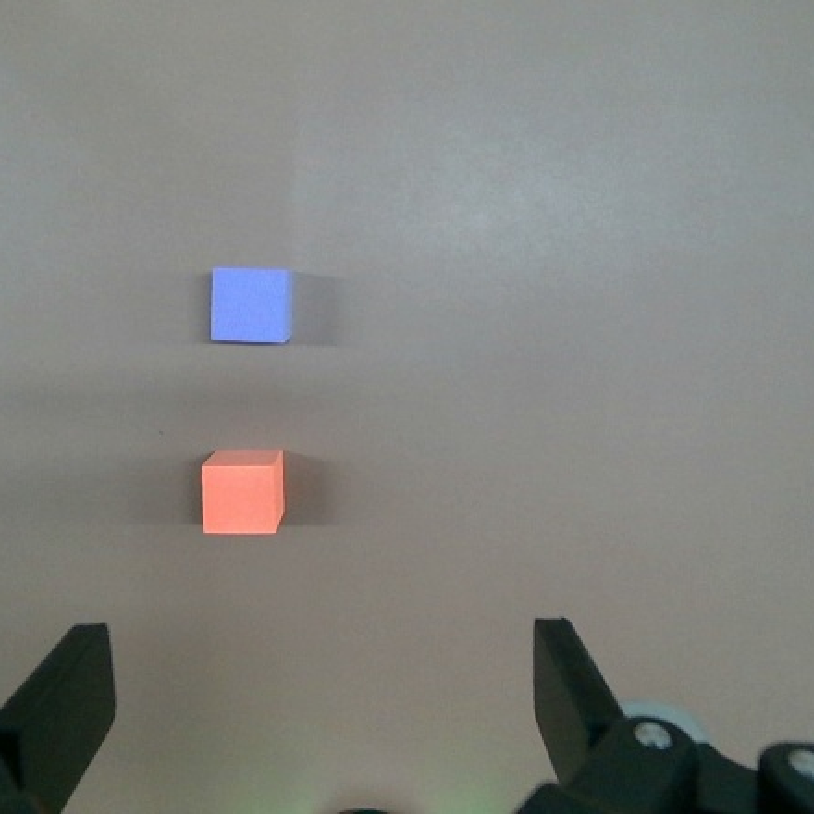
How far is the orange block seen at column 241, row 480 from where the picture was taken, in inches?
Roughly 23.9 inches from the viewpoint.
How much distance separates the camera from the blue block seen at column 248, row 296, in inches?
Approximately 23.1 inches.
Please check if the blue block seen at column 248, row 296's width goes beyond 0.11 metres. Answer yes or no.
No
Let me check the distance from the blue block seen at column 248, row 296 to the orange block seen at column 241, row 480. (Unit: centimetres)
They're about 15.5 centimetres apart.
